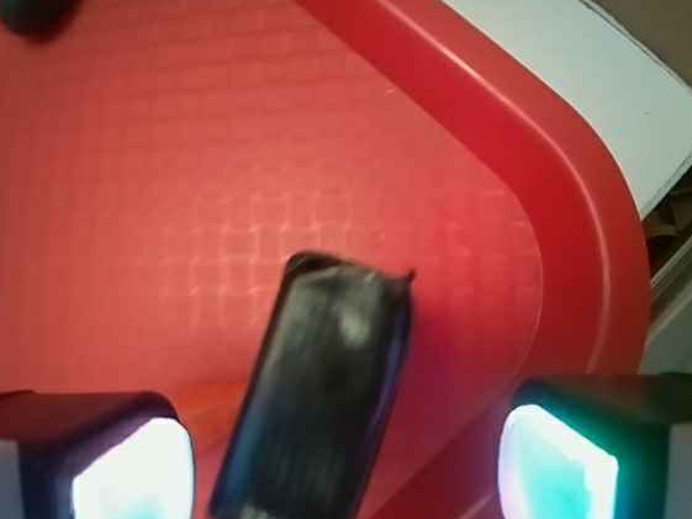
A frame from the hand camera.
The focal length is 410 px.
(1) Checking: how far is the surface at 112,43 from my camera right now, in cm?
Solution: 15.0 centimetres.
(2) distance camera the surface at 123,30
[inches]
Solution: 5.9 inches.
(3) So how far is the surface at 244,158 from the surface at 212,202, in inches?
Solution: 0.8 inches.
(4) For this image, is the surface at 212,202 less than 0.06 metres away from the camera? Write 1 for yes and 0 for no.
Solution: 0
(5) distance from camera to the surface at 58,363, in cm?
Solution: 13.5 centimetres.
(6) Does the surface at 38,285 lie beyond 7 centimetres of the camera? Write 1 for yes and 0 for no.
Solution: 1
